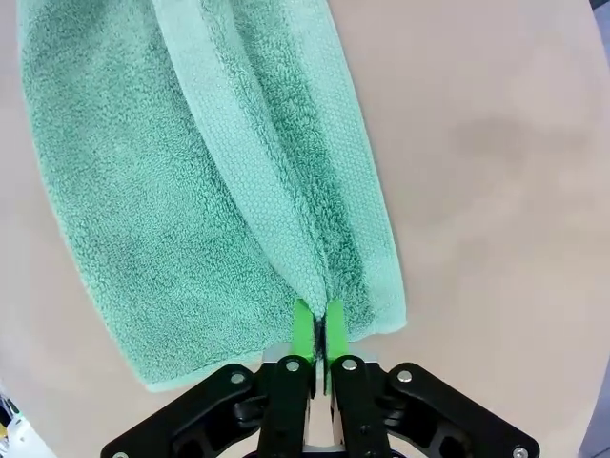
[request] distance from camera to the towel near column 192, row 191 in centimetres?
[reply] 15.2
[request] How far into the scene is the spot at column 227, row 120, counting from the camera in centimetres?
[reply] 13.5
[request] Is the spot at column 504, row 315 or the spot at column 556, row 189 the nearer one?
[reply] spot at column 556, row 189
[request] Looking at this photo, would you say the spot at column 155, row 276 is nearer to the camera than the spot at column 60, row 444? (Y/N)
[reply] Y
